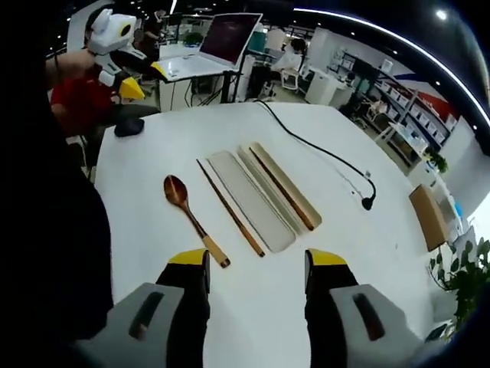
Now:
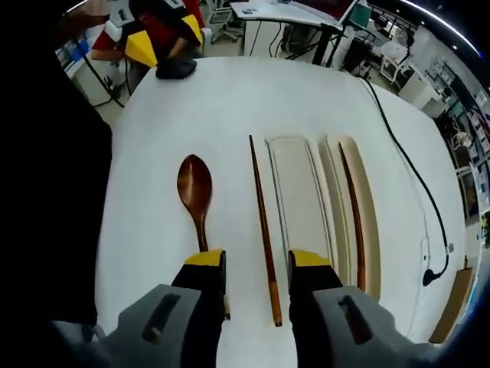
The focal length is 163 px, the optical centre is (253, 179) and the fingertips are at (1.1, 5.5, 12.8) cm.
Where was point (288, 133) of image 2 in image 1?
[216, 151]
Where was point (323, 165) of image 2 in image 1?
[244, 162]
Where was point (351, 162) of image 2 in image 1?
[260, 155]
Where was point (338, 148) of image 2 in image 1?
[249, 151]
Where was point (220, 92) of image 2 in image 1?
[167, 138]
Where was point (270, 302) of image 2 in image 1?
[247, 241]
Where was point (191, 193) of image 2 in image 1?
[177, 196]
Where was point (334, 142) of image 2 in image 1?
[246, 148]
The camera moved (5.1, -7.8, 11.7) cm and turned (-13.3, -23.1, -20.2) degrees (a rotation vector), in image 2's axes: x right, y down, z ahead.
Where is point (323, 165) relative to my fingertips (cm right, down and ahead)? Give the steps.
Same point in image 1: (244, 162)
Lens distortion: small
Corrected for the turn = (244, 162) rotated by (13.3, 23.1, 20.2) degrees = (327, 130)
Parallax in y = 130 - 165 = -35 px
Pixels from centre = 130 - 179 = -49 px
Depth = (focal length × move down - pixels from centre × move ahead) / parallax = (163 × (-7.8) - (-49) × 11.7) / (-35) = (-1271.4 - (-573.3)) / (-35) = -698.1 / (-35) = 19.9 cm
Right of the camera ≈ 9.2 cm
Down from the camera ≈ -1.8 cm
Offset = (right, down, depth) - fingertips = (9.2, -1.8, 19.9) - (1.1, 5.5, 12.8) = (8.1, -7.3, 7.1) cm
Between the fingers? no
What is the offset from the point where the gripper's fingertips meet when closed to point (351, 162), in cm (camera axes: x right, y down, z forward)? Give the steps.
Same point in image 1: (260, 155)
Lens distortion: too large to triangulate
Depth by eye ≈ 19.0 cm
Right of the camera ≈ 13.1 cm
Down from the camera ≈ -2.3 cm
Offset = (right, down, depth) - fingertips = (13.1, -2.3, 19.0) - (1.1, 5.5, 12.8) = (12.0, -7.8, 6.2) cm
Between the fingers? no
